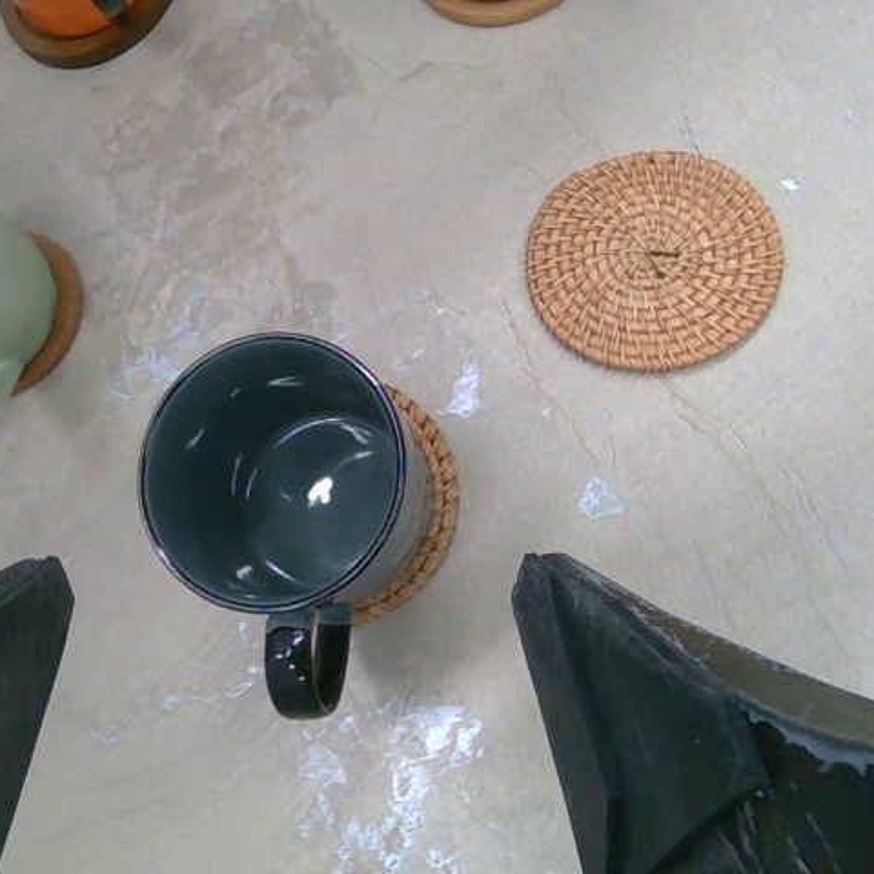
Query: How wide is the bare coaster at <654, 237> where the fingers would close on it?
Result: 9.9 centimeters
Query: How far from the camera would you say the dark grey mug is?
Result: 33.0 centimeters
